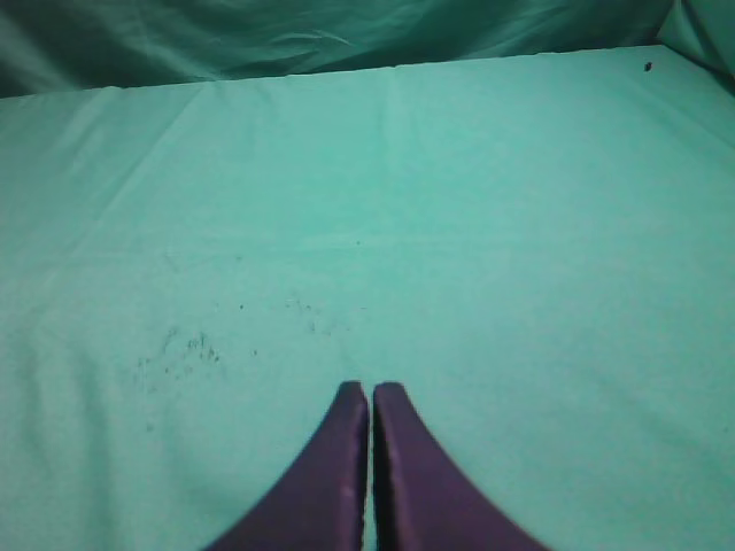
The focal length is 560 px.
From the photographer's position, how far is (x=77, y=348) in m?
0.34

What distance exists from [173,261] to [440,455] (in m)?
0.35

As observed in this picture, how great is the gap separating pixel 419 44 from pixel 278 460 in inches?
21.94

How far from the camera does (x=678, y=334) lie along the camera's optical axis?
29.8cm

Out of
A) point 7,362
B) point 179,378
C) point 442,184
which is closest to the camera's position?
point 179,378

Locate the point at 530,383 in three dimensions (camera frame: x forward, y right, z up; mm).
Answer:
(284, 80, -65)

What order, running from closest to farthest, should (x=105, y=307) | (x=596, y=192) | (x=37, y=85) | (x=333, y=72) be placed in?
(x=105, y=307) → (x=596, y=192) → (x=333, y=72) → (x=37, y=85)

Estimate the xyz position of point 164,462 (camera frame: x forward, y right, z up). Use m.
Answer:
(0.272, -0.098, -0.099)

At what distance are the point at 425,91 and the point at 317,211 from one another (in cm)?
23.2

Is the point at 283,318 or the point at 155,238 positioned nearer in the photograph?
the point at 283,318

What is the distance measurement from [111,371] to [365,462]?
0.904 ft

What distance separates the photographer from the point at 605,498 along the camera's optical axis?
235 mm

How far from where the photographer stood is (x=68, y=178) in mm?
533

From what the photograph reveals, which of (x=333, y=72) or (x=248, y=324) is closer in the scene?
(x=248, y=324)

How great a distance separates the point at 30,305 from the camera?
385mm

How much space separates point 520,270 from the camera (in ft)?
1.16

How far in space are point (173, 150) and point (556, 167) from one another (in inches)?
14.05

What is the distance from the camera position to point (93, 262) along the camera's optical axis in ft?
1.37

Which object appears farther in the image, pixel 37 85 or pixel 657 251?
pixel 37 85

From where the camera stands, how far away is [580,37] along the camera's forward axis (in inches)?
25.85

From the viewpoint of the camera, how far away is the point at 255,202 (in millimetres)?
456

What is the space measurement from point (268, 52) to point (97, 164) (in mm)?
278

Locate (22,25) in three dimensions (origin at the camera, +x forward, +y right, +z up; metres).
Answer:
(0.732, -0.449, 0.296)
